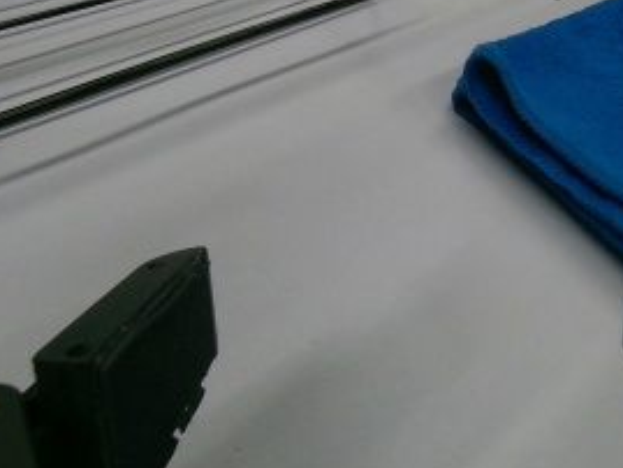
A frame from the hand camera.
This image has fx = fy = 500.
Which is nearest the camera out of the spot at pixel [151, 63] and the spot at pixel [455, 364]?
The spot at pixel [455, 364]
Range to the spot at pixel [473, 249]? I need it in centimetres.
~16.1 centimeters
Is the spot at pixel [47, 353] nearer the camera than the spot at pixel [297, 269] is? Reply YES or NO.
YES
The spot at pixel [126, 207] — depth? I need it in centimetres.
~16.7 centimeters
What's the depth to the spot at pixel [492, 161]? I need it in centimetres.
~18.5 centimeters
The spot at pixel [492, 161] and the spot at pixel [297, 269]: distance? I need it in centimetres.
~8.8 centimeters
